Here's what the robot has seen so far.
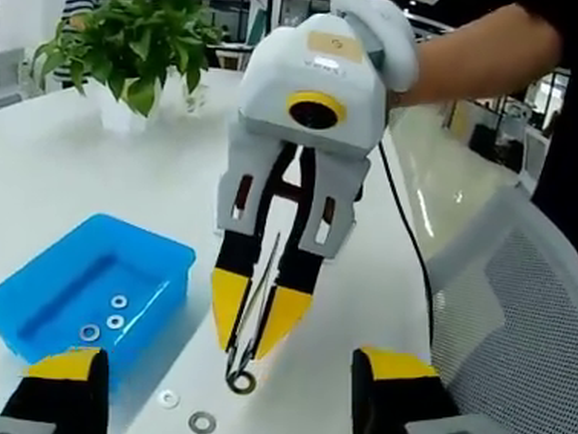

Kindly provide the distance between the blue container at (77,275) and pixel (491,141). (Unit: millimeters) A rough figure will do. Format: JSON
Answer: {"answer_mm": 5801}
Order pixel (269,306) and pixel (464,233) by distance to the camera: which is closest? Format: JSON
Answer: {"answer": "pixel (269,306)"}
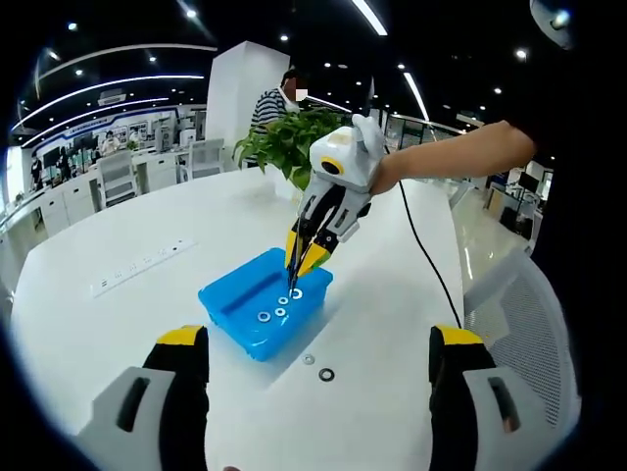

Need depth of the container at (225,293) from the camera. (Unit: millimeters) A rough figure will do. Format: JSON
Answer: {"answer_mm": 281}
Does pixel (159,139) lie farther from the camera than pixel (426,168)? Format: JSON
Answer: {"answer": true}
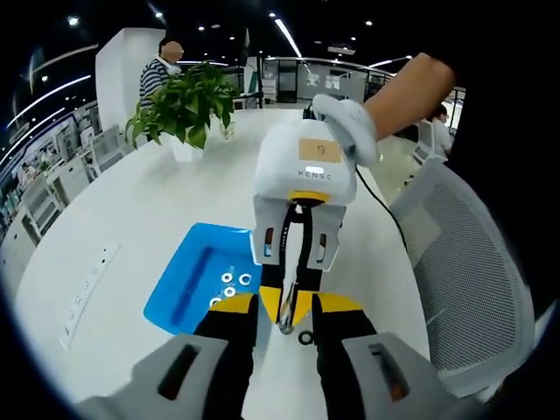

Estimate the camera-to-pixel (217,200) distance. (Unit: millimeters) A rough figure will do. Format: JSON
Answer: {"answer_mm": 400}
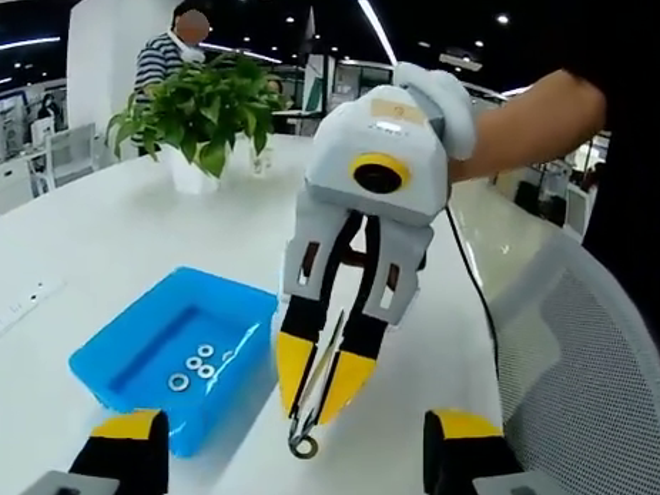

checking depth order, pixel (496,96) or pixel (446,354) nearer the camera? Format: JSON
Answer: {"answer": "pixel (446,354)"}
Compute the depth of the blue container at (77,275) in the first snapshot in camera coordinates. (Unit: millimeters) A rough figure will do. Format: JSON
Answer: {"answer_mm": 267}
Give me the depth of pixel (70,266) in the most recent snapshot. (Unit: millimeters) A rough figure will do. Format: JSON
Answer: {"answer_mm": 343}
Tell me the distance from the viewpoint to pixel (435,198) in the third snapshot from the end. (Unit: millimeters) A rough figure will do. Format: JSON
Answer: {"answer_mm": 1100}
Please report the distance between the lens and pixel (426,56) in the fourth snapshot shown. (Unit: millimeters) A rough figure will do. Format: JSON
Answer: {"answer_mm": 4915}
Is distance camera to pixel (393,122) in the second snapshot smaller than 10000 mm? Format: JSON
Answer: {"answer": true}
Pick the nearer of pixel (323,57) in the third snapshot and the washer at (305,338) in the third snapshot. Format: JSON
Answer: {"answer": "washer at (305,338) in the third snapshot"}
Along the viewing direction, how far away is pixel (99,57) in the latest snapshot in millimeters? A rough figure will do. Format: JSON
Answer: {"answer_mm": 1892}
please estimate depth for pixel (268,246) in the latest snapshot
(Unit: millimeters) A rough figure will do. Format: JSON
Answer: {"answer_mm": 472}
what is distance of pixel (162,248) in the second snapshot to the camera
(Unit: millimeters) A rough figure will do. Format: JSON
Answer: {"answer_mm": 384}
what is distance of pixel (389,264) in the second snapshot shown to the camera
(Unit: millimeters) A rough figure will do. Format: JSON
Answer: {"answer_mm": 443}
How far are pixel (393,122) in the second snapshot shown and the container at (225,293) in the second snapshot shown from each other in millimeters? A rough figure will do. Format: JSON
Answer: {"answer_mm": 6746}
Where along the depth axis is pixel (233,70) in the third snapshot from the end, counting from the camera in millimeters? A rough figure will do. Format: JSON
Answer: {"answer_mm": 2235}
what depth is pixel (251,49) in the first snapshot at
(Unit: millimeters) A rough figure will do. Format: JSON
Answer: {"answer_mm": 1735}
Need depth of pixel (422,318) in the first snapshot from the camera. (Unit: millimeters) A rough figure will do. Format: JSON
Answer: {"answer_mm": 335}
